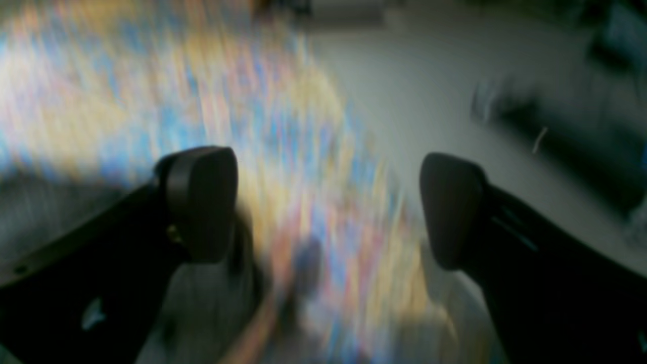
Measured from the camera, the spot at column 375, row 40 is 36.3 cm away.
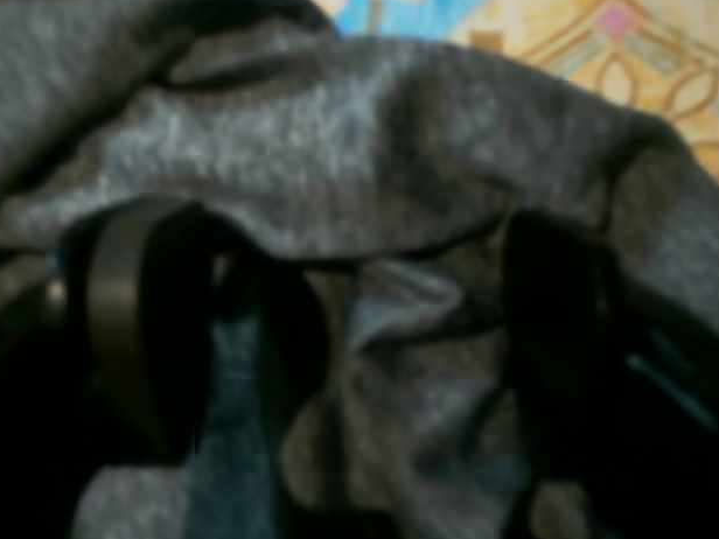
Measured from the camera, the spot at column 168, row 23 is 11.5 cm away.
